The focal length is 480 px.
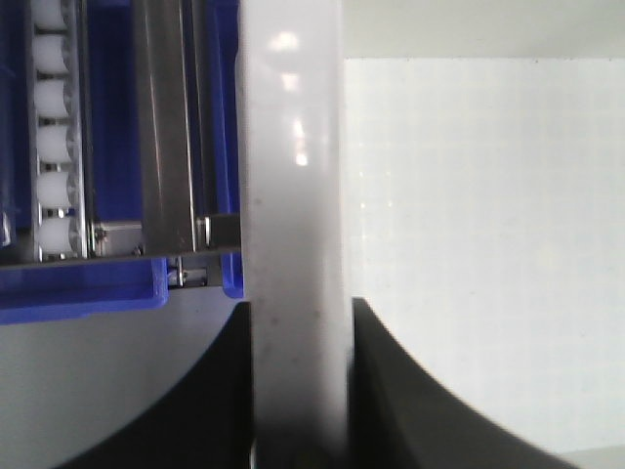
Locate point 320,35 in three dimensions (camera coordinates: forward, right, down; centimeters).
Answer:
(8.8, 0.4, -3.2)

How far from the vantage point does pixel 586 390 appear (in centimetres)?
31.5

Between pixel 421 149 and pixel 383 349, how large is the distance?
22.5cm

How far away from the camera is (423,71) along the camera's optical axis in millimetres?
302

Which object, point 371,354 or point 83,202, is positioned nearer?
point 371,354

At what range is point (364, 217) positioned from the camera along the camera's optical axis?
0.302m

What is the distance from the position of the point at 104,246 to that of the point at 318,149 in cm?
31.9

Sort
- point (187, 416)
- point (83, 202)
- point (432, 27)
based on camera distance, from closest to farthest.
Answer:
point (187, 416), point (432, 27), point (83, 202)

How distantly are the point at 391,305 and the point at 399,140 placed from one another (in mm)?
103

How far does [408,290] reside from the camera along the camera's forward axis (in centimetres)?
30.1

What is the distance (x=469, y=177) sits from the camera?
0.306 meters

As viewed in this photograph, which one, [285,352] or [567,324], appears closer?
[285,352]

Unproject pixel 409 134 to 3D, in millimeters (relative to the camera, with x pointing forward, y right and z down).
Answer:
(301, 69, -49)

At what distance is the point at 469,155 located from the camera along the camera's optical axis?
0.306m

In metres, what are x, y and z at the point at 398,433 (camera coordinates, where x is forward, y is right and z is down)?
(0.066, 0.014, 0.030)

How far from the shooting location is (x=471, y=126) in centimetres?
30.6

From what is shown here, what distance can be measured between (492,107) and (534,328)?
0.144m

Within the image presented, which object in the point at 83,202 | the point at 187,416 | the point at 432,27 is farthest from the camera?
the point at 83,202

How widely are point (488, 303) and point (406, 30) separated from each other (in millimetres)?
174

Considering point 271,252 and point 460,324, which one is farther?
point 460,324

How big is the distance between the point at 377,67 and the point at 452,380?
0.204 m

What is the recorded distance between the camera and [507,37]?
0.931ft

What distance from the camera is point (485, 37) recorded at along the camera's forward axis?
0.281 metres
